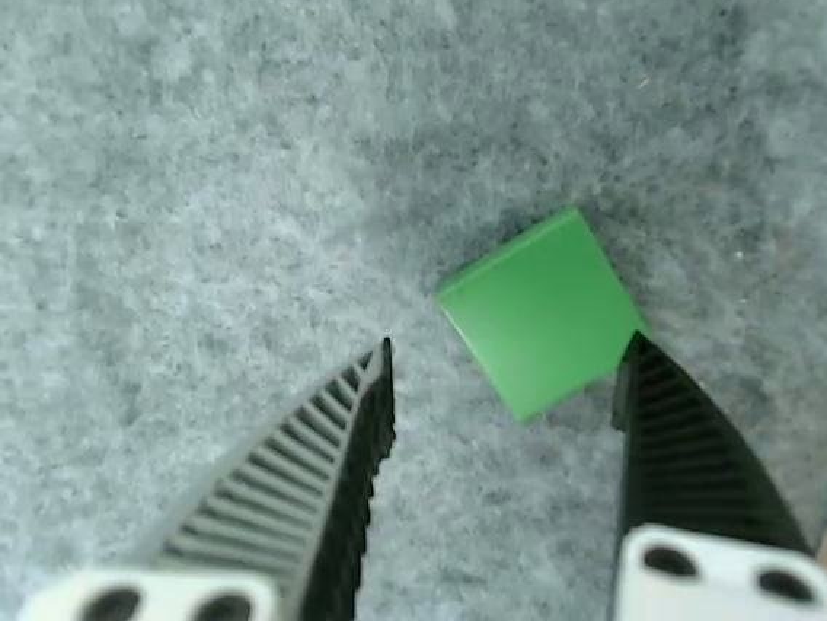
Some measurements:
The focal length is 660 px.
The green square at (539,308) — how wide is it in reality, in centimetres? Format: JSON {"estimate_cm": 3.5}
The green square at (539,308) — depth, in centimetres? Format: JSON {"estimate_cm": 14.0}
